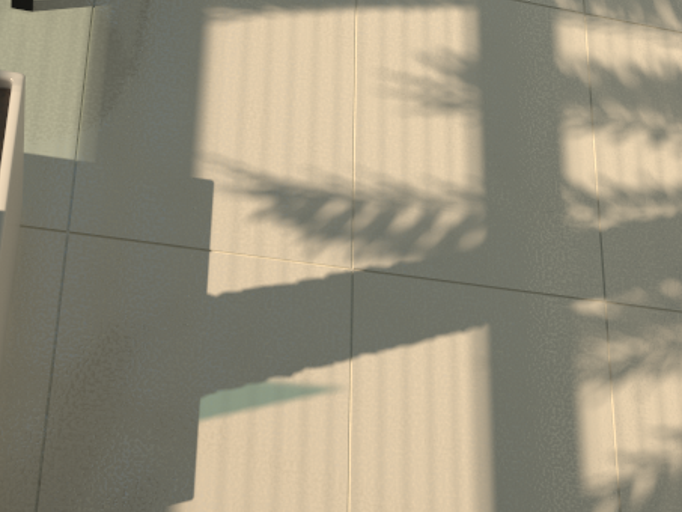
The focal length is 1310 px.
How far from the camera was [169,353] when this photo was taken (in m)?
3.69

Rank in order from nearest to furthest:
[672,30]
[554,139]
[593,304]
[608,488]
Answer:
[608,488], [593,304], [554,139], [672,30]

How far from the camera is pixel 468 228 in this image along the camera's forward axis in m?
4.12

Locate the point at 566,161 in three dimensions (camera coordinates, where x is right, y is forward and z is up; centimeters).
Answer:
(75, 433, 31)

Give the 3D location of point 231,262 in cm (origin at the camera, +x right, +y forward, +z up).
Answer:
(-32, 387, -2)

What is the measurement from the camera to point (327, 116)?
4.19 meters

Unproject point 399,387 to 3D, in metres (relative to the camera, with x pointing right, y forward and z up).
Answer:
(0.17, 3.80, -0.38)

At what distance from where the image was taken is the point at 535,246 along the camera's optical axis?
4.15 meters

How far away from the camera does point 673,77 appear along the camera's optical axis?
15.1ft

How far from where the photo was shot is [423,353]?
3875 mm

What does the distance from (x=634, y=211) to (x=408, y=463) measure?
1229 millimetres

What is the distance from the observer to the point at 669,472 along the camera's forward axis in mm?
3869

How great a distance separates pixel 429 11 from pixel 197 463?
180 cm

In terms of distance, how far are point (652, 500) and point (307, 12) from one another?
1.91 meters

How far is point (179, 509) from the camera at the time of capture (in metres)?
3.49

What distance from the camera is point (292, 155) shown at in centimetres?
409

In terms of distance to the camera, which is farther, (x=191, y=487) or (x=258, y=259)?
(x=258, y=259)

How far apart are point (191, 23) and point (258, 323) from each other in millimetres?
1038

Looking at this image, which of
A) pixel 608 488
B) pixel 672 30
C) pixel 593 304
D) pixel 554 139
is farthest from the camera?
pixel 672 30

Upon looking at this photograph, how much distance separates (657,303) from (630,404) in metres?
0.38

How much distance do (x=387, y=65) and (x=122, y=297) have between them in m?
1.22

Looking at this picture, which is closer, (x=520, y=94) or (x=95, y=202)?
(x=95, y=202)

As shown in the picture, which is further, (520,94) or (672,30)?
(672,30)
